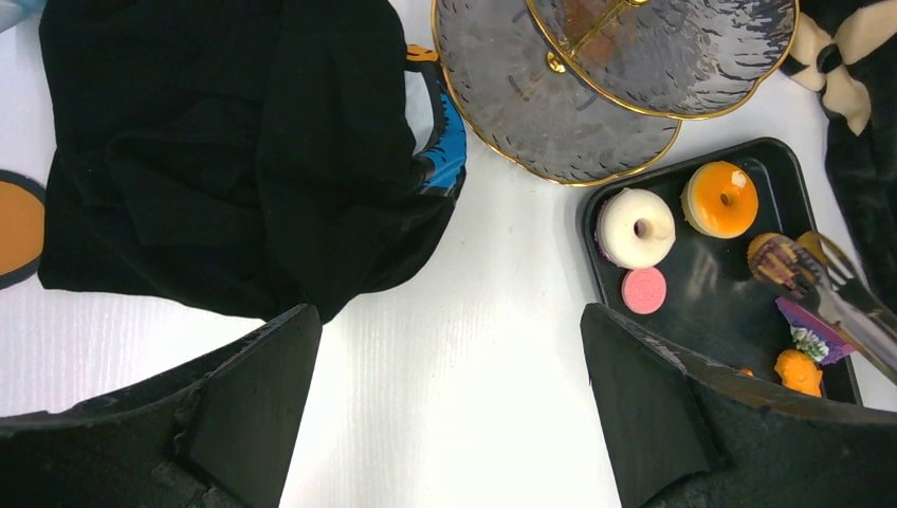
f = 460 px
Prompt: Along the gripper's forward direction, how far do the fingertips have left to the black cloth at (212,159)?
Response: 0.151 m

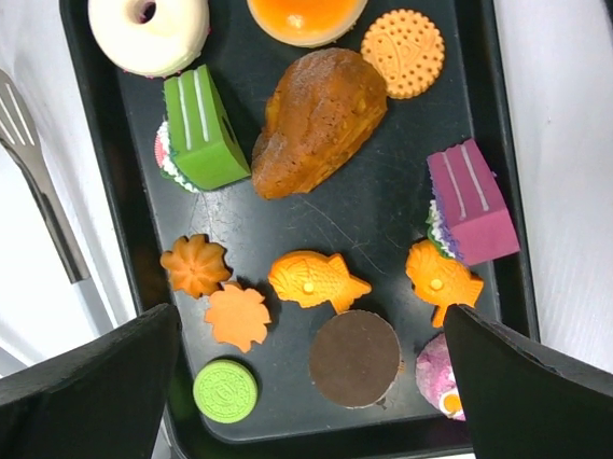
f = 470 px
Prompt: Along the gripper's forward direction, how far do the fingertips have left to the brown disc at (354,358)?
Response: 0.047 m

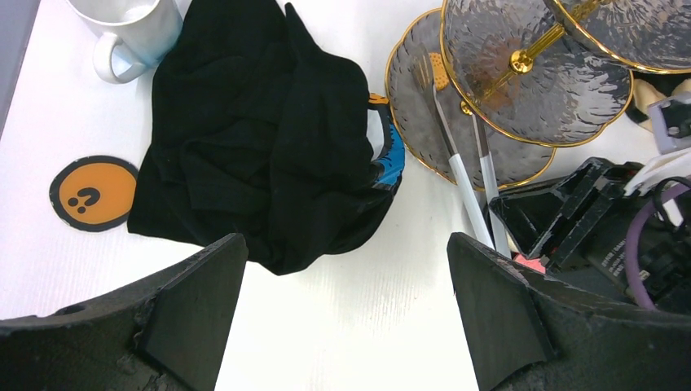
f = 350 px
Prompt: Along the gripper's forward direction, how far do the fingertips have left to the crumpled black cloth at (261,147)?
Response: 0.182 m

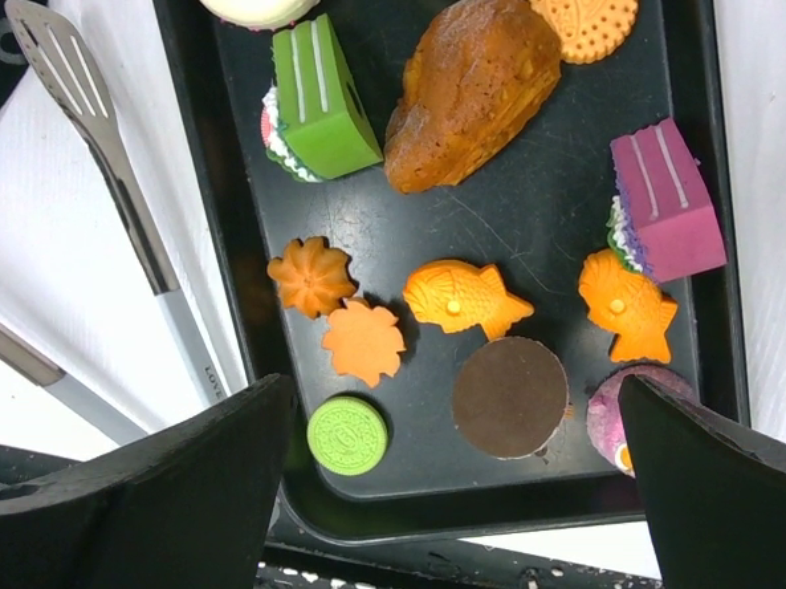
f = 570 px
Prompt: Along the gripper's forward direction, how far do the fingertips have left to the orange fish cookie?
Response: 0.103 m

